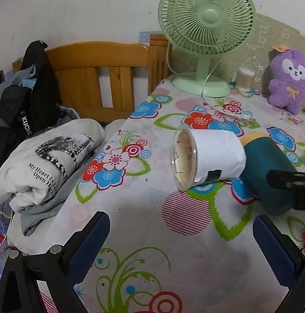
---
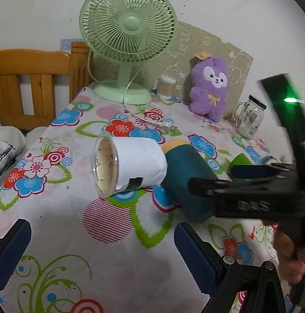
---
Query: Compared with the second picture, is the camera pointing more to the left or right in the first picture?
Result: left
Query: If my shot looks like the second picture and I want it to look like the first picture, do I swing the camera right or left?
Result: left
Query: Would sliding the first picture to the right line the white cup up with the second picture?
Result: no
